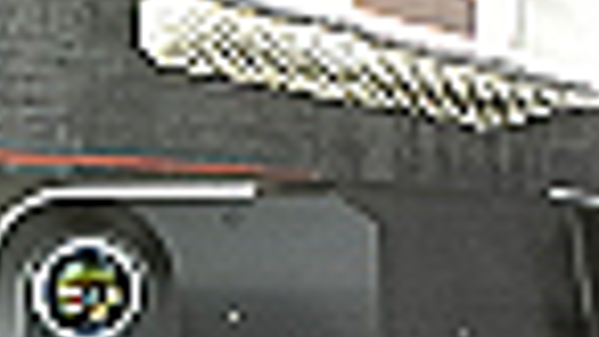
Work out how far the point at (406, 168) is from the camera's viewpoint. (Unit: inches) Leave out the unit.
30

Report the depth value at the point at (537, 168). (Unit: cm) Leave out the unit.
82

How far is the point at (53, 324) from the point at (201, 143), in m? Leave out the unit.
0.34

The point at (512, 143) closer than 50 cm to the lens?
No.

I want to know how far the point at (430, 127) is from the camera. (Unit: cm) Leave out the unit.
77

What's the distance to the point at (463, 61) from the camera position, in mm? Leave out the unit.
602

